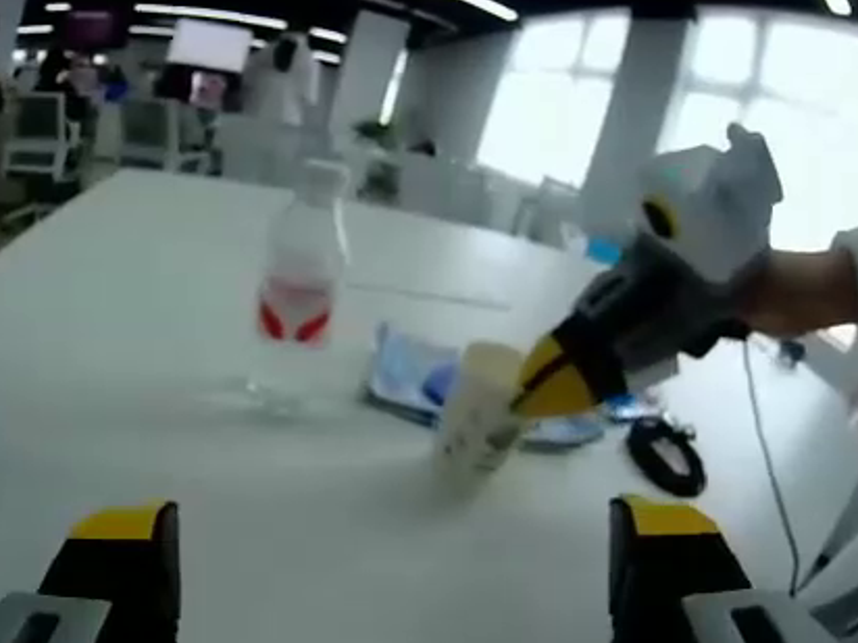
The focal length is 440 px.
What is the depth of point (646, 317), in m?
0.217
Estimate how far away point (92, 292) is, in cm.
38.1
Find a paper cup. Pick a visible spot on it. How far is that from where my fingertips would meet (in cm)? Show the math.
Where the fingertips would meet: at (373, 489), depth ≈ 12.4 cm
Paper cup: at (480, 429), depth ≈ 26.0 cm
Forward = object depth - fingertip depth = 26.0 - 12.4 = 13.6 cm
Right of the fingertips ≈ 6.2 cm
Down from the fingertips ≈ 1.7 cm
Distance = √(forward² + right² + down²) = √(13.6² + 6.2² + 1.7²) = 15.0 cm
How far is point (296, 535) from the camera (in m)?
0.219
